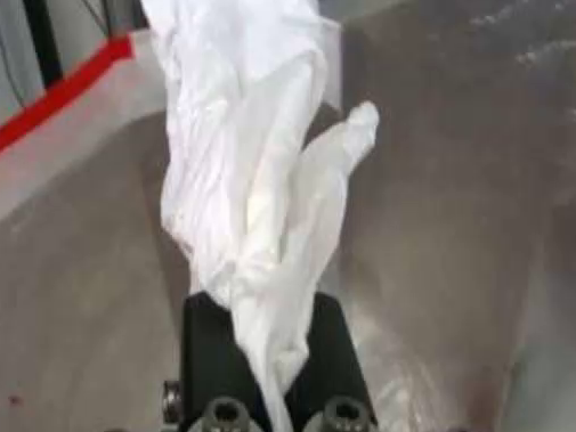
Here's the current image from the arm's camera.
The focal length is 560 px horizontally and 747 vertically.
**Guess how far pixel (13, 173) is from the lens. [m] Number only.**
0.190

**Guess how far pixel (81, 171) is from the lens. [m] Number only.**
0.209

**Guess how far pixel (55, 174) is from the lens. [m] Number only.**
0.202

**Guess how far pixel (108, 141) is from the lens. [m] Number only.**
0.214

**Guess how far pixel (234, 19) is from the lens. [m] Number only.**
0.144

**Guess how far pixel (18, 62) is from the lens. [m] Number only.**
1.160

